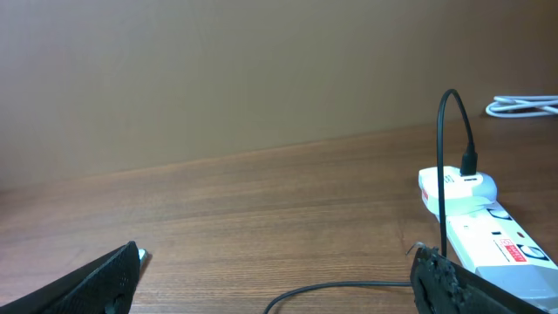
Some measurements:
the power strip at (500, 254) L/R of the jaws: right
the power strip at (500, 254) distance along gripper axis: 12.3 centimeters
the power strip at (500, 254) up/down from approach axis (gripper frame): 11.4 centimeters down
